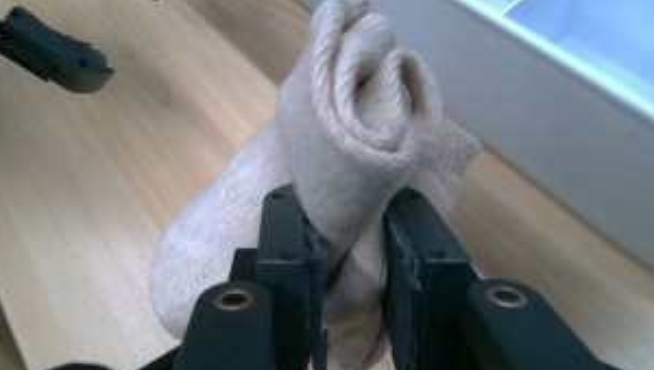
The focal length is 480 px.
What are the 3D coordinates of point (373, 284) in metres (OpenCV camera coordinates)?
(0.009, 0.018, 0.088)

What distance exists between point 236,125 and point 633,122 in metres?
0.17

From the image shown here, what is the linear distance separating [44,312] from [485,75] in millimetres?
216

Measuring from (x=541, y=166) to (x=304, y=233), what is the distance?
0.14 meters

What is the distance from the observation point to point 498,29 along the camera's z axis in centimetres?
14.6

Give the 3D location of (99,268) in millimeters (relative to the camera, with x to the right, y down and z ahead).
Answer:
(-109, 40, 219)

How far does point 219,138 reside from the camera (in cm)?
24.1

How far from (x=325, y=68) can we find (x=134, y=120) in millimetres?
208

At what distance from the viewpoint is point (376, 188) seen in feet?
0.26

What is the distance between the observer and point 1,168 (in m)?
0.26

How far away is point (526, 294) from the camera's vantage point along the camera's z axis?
6.8 centimetres

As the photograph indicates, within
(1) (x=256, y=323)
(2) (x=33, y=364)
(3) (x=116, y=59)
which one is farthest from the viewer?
(3) (x=116, y=59)

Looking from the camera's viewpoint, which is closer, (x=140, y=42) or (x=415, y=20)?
(x=415, y=20)

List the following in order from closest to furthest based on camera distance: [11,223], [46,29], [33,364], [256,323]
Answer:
[256,323] < [46,29] < [33,364] < [11,223]

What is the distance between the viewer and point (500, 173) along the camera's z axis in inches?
8.24

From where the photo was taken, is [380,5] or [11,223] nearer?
[380,5]

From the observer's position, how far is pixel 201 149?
9.47 inches

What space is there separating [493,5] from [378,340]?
0.683 feet

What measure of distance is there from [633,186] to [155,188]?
0.20 metres

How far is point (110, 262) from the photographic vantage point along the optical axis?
0.720 feet

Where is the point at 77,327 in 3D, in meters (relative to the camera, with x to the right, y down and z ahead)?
(-0.113, 0.065, 0.207)

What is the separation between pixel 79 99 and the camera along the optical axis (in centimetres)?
27.1

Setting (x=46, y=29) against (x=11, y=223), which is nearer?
(x=46, y=29)
